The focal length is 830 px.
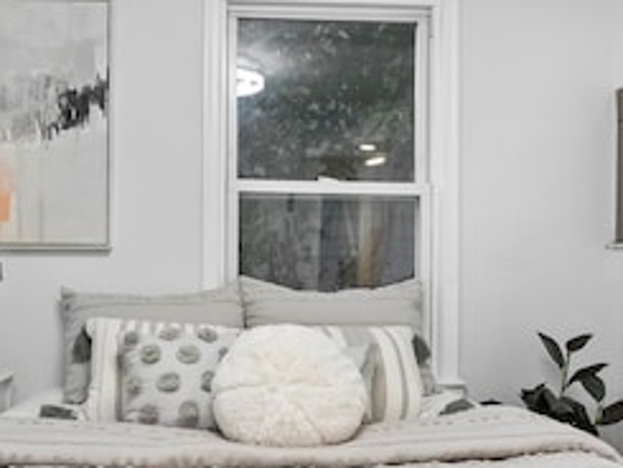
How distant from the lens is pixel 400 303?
283 centimetres

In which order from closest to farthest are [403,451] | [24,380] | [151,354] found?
1. [403,451]
2. [151,354]
3. [24,380]

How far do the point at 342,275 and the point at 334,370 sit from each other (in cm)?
126

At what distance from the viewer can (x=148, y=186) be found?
10.3 ft

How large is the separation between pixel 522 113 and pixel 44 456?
2406 millimetres

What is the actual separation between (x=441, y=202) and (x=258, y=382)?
1504mm

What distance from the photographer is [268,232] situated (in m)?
3.31

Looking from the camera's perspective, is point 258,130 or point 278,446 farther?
point 258,130

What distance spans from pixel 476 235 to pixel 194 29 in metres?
1.35

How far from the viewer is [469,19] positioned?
3407 millimetres

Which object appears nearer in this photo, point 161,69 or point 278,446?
point 278,446

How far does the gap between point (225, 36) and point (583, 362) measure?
6.26 ft

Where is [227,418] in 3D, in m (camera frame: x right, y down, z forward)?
(-0.21, 0.46, 2.03)

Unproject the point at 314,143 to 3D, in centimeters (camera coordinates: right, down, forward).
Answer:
(0, -35, 336)

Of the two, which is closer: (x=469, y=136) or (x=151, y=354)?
(x=151, y=354)

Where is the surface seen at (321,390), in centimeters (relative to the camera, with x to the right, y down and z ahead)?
(2, 39, 204)

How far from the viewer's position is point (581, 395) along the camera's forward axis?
341 centimetres

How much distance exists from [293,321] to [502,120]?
1.28m

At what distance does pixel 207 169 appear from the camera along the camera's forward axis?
10.4 ft

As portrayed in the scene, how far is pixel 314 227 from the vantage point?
3.34m

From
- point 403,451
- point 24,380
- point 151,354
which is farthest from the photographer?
point 24,380

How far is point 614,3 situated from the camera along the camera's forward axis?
11.6 feet

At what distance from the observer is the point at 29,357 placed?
9.91 ft
